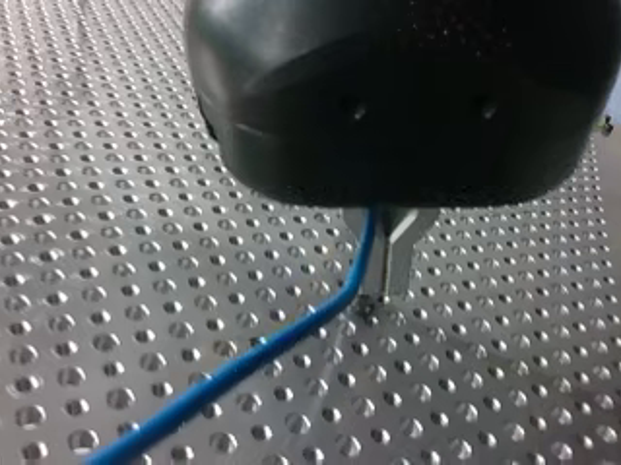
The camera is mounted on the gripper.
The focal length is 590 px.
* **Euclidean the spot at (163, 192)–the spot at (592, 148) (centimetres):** 41
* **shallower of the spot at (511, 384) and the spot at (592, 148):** spot at (511, 384)
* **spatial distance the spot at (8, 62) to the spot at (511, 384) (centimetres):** 38
